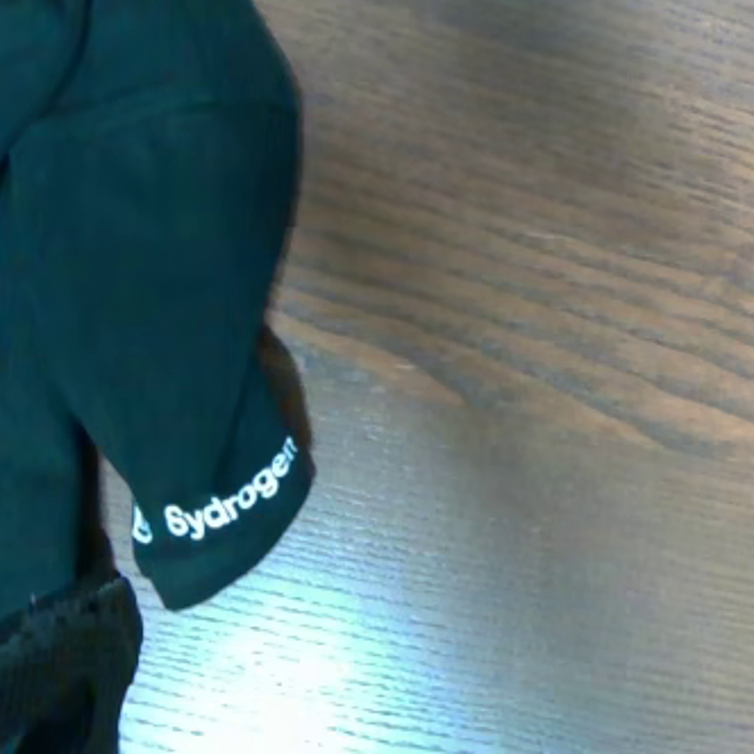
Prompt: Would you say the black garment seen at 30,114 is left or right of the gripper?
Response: left

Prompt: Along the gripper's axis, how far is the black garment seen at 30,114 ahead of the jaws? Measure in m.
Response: 0.182

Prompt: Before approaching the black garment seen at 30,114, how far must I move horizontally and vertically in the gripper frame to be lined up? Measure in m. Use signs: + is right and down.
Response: -0.152, -0.034

